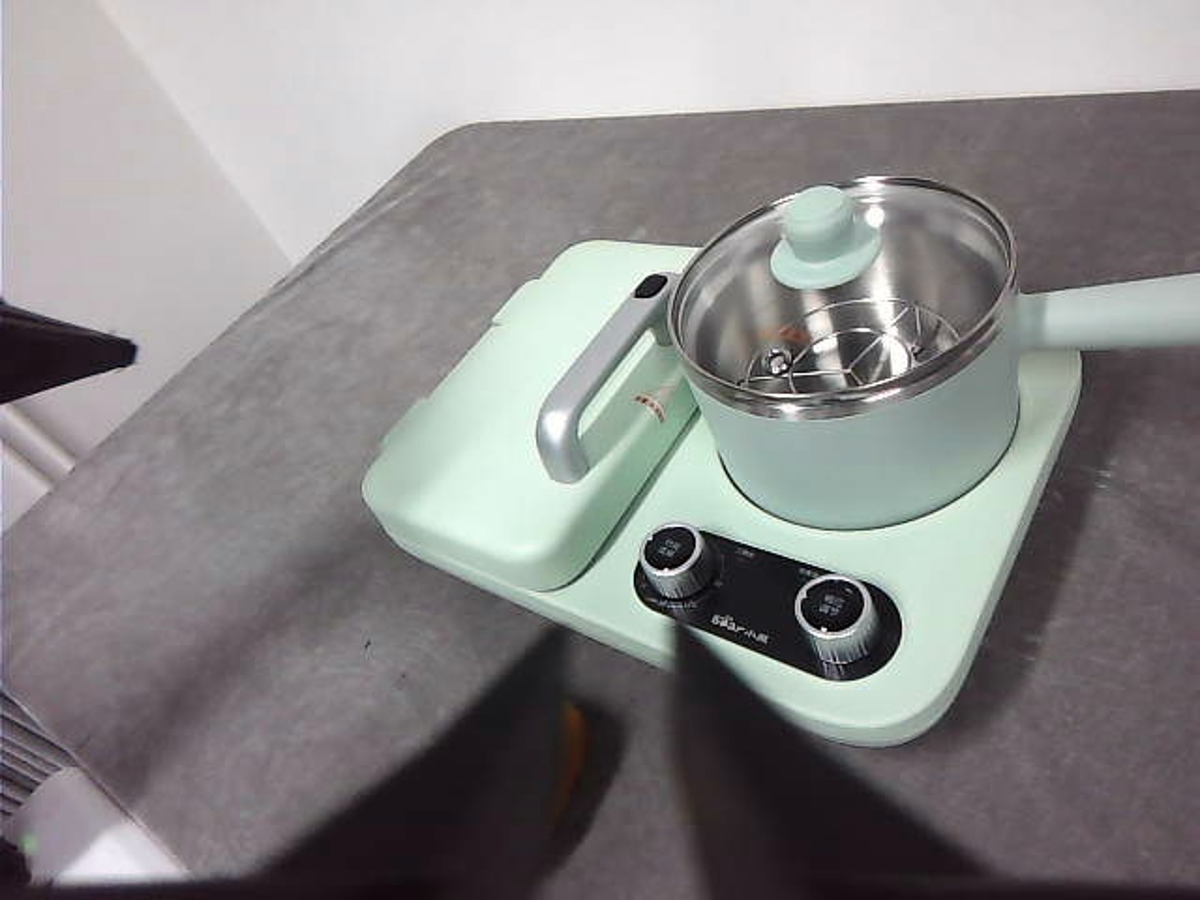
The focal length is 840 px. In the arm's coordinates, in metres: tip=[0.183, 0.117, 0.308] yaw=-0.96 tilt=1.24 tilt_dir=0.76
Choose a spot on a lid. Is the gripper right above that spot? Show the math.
Lid: at (839, 300)
Where the gripper would land: below the picture
Offset right in the picture ≈ 0.054 m
Offset up in the picture ≈ 0.260 m
Picture right, in the arm's axes = (cos(yaw), sin(yaw)) = (cos(-0.96), sin(-0.96)) = (0.574, -0.819)
Picture up, in the arm's axes = (-sin(yaw), cos(yaw)) = (0.819, 0.574)
Move = offset right × picture right + offset up × picture up = 0.054 × (0.574, -0.819) + 0.260 × (0.819, 0.574) = (0.244, 0.105) m
New position = tip + move = (0.183, 0.117) + (0.244, 0.105) = (0.427, 0.222) m
Length of the move = √(0.244² + 0.105²) = 0.266 m
Lined up (within 0.02 m)? 0.266 ≥ 0.02, so no
